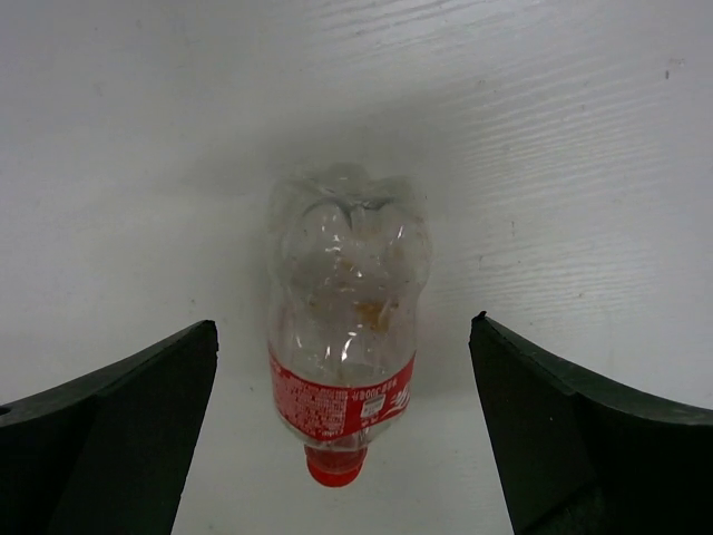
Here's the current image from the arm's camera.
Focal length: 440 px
> State the lateral offset of the bottle seen at [348, 233] with respect to the gripper tips. Tell me briefly.
0.2 cm right, roughly.
> Estimate the straight-line distance from the gripper tips to the cap seen at [332, 468]. Answer in a sentence.
I estimate 9.8 cm.
> Still short of the bottle seen at [348, 233] after the jaws advance 4 cm straight ahead?
No.
